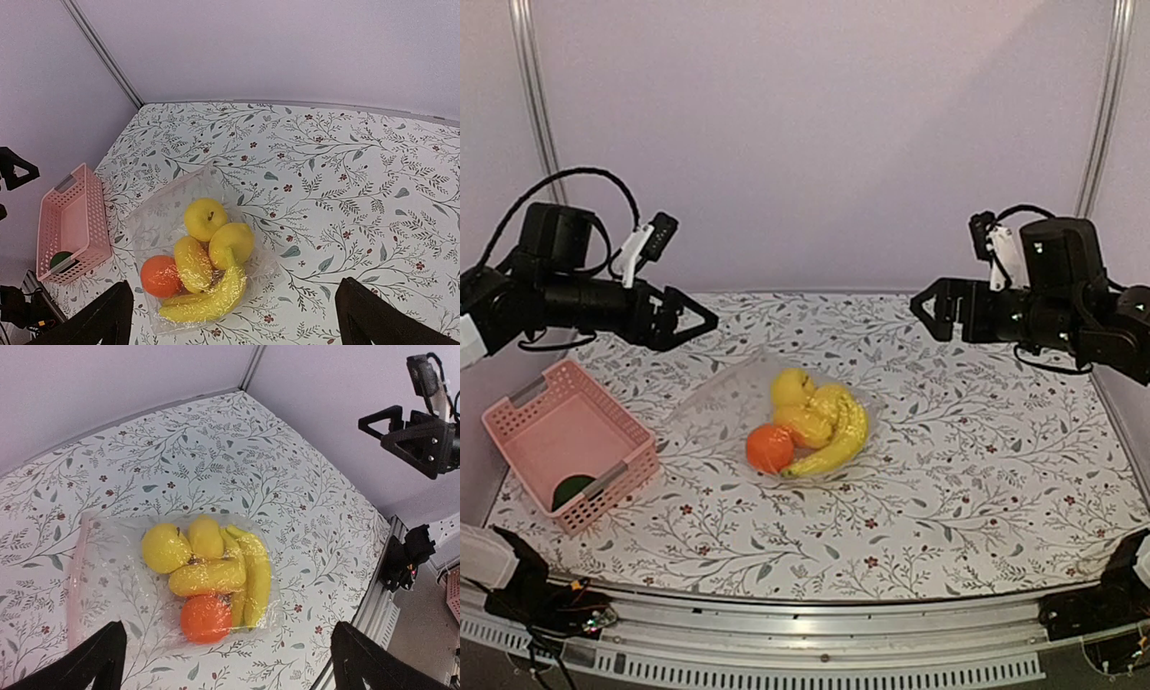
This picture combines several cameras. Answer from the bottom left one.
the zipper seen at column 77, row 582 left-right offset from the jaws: Left by 24.0cm
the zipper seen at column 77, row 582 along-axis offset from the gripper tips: 18.9cm
